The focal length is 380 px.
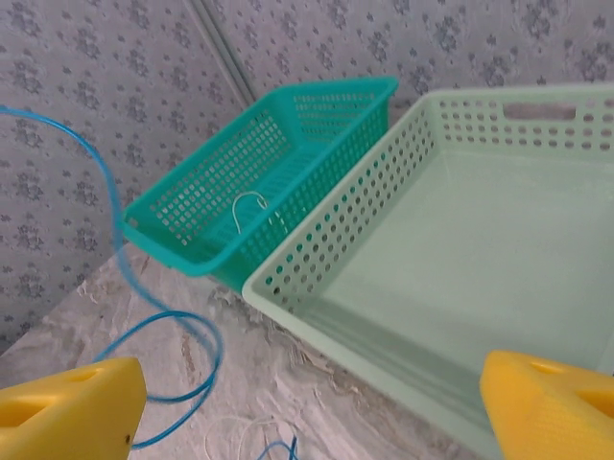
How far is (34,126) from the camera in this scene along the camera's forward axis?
610mm

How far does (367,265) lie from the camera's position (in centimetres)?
40.2

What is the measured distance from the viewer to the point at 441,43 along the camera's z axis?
540 millimetres

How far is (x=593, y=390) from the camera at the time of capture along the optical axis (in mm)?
71

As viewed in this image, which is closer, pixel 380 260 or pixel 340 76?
pixel 380 260

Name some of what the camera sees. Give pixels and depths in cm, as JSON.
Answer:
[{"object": "teal basket", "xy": [259, 172], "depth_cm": 62.8}]

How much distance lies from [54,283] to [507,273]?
72.5 centimetres

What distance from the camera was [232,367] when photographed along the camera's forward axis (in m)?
0.381

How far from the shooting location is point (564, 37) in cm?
44.8

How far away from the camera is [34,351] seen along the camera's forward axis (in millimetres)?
550

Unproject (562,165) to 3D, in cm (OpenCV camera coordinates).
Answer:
(26.7, -6.9, 39.0)

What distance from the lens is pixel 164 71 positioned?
29.32 inches

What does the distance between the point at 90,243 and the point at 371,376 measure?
660mm

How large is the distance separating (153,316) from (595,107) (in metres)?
0.543

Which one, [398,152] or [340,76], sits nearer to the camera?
[398,152]

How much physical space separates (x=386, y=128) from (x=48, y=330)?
589mm

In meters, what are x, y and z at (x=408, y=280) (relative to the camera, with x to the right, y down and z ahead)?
(0.098, 0.049, 0.368)

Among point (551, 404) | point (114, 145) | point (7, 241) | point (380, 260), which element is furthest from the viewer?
point (114, 145)
